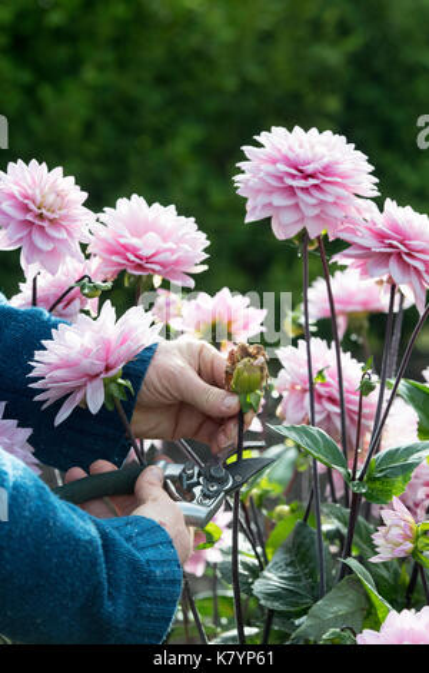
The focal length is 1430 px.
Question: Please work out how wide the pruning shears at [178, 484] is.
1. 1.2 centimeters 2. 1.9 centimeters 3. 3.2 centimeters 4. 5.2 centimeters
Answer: 4.

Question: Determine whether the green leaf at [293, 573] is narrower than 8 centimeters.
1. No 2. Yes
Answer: 2.

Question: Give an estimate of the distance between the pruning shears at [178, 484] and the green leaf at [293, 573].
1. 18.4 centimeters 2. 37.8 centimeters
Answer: 1.

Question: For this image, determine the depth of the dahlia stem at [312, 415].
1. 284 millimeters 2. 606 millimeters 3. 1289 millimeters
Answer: 3.

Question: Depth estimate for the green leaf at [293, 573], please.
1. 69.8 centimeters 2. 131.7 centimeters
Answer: 2.

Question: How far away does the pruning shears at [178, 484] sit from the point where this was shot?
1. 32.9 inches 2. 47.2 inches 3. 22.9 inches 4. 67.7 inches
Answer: 2.

